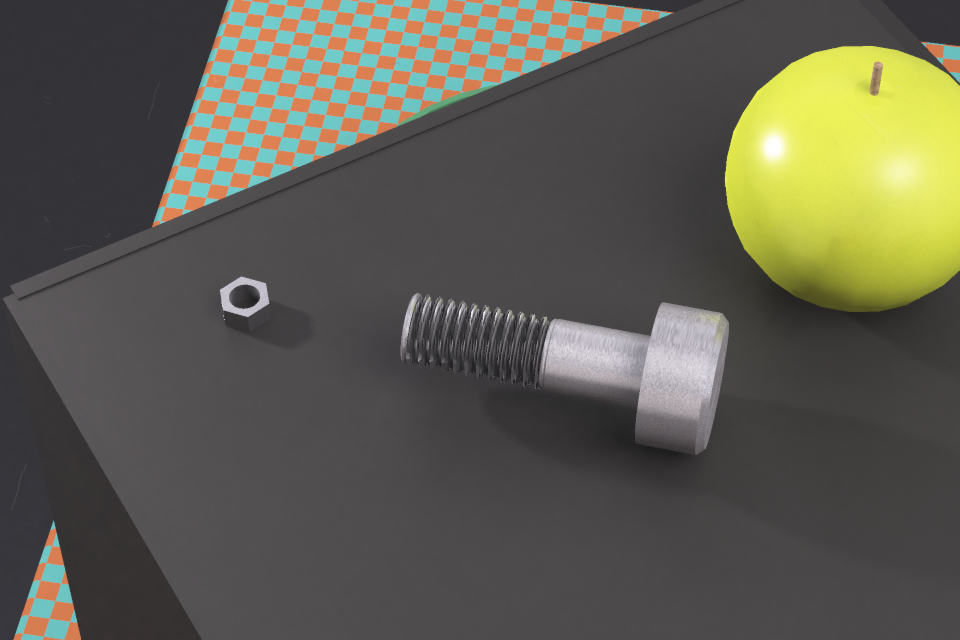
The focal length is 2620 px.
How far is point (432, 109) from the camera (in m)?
1.160
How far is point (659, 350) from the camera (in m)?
0.675
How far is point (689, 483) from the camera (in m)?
0.694
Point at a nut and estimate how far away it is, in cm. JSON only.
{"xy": [243, 293], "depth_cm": 73.2}
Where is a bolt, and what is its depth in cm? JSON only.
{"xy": [586, 361], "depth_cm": 68.6}
